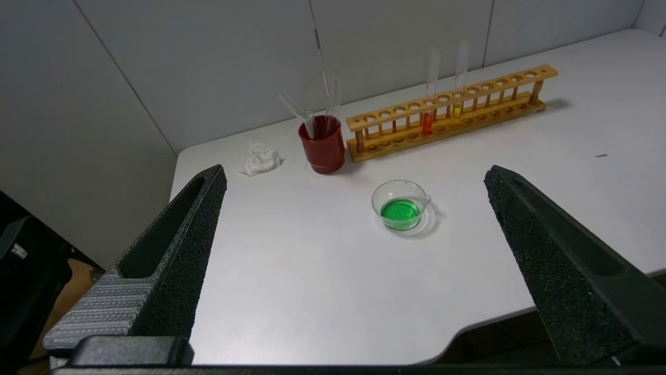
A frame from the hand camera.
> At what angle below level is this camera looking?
46°
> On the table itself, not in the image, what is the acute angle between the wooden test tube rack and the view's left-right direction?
11°
